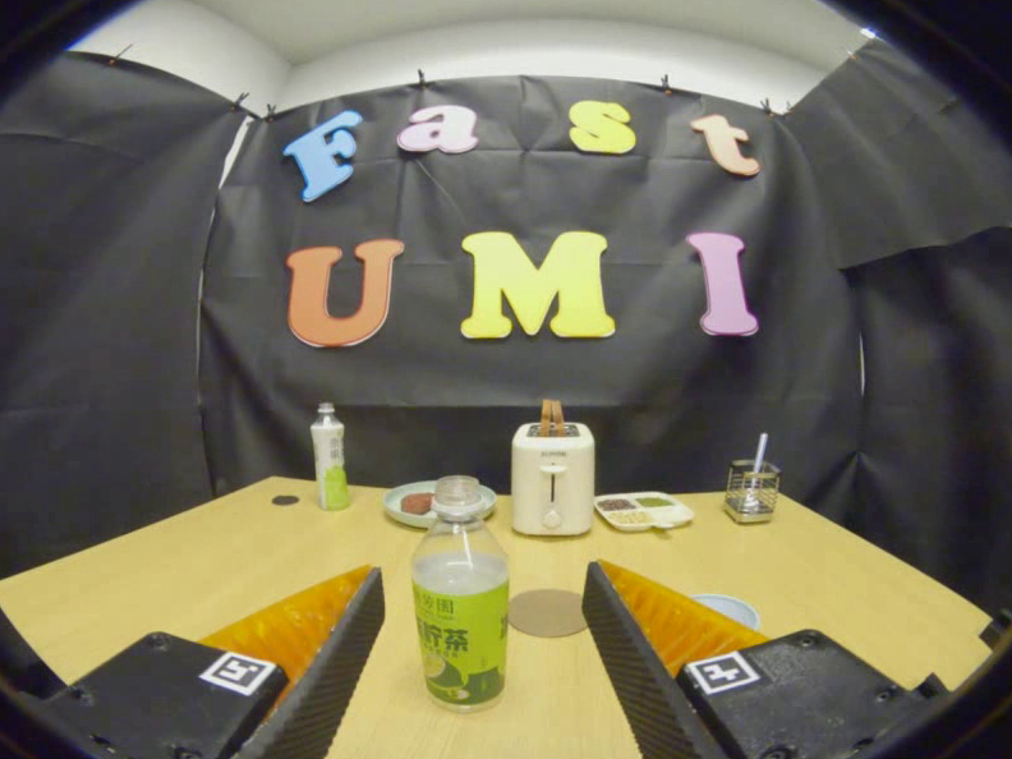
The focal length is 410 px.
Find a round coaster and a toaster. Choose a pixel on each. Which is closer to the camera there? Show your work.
Round coaster: at (548, 615), depth ≈ 35.4 cm
Toaster: at (555, 459), depth ≈ 56.6 cm
Depths: 35.4 < 56.6
Closer: round coaster
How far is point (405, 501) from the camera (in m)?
0.71
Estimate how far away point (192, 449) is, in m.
0.87
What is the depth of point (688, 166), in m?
0.83
